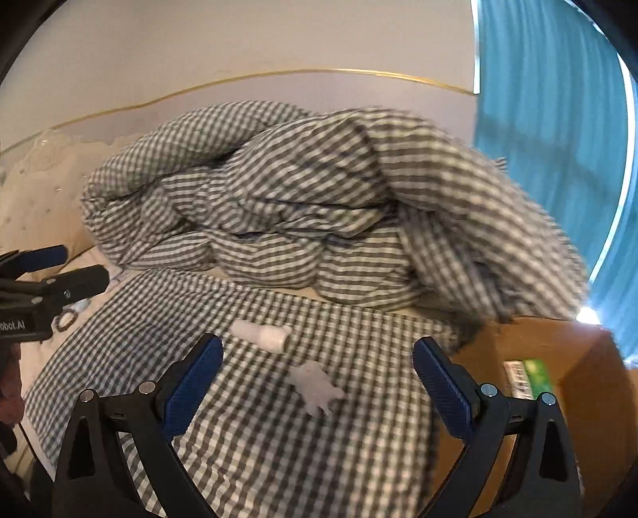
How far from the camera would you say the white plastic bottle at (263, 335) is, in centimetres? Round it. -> That's 36 cm.
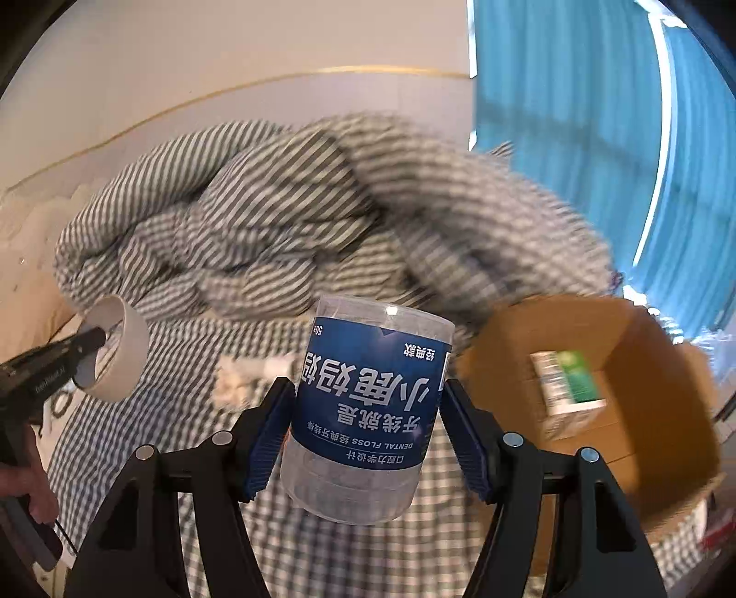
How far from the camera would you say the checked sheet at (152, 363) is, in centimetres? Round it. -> That's 43 cm.
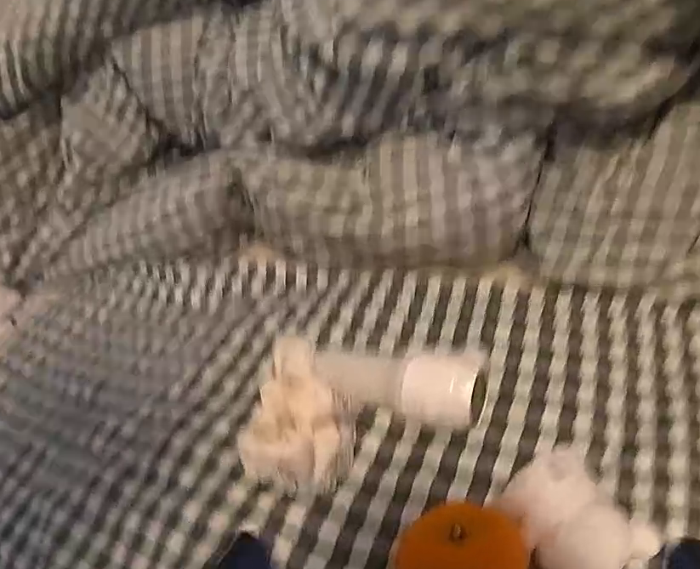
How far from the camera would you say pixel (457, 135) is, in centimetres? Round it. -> That's 38 cm.
